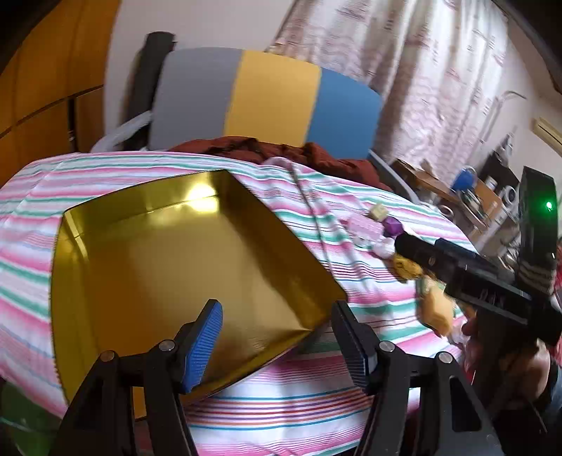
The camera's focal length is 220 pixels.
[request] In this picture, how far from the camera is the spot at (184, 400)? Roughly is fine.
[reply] The camera is 14 cm from the spot at (184, 400).
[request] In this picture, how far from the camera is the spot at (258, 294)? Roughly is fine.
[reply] The camera is 25 cm from the spot at (258, 294).
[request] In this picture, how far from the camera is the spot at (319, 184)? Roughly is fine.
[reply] The camera is 50 cm from the spot at (319, 184).
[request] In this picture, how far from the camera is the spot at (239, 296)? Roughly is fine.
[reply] The camera is 24 cm from the spot at (239, 296).
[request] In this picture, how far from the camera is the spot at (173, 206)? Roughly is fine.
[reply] The camera is 31 cm from the spot at (173, 206).
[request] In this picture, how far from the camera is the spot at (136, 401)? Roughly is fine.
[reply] The camera is 12 cm from the spot at (136, 401).
